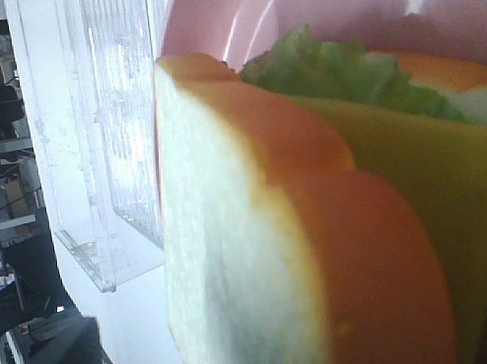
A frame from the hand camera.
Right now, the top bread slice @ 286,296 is 2.2 inches from the gripper tips.
